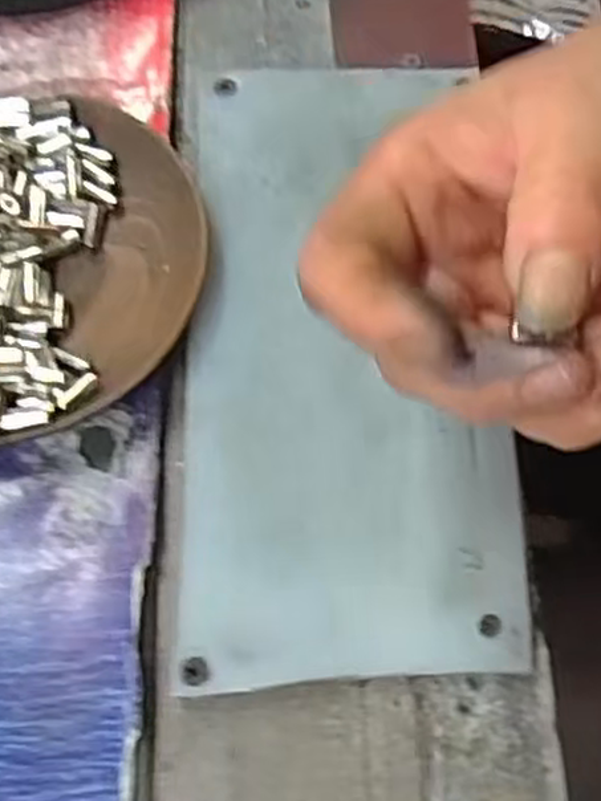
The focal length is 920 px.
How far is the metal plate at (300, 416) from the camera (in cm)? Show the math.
Opposite edges: (351, 70), (351, 678)
Actual span ≈ 18.2 cm
Span in pixels = 678 - 70 = 608 px
Depth = focal length × actual span / span in pixels = 920 × 18.2 / 608 = 27.5 cm
